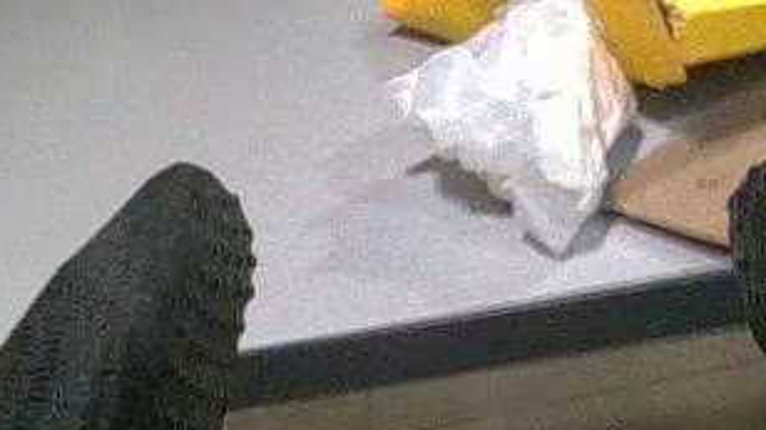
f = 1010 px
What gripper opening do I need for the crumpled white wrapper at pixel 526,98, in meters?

The real-world width of the crumpled white wrapper at pixel 526,98 is close to 0.046 meters.

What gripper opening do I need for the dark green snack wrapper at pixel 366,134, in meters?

The camera can't see the dark green snack wrapper from here.

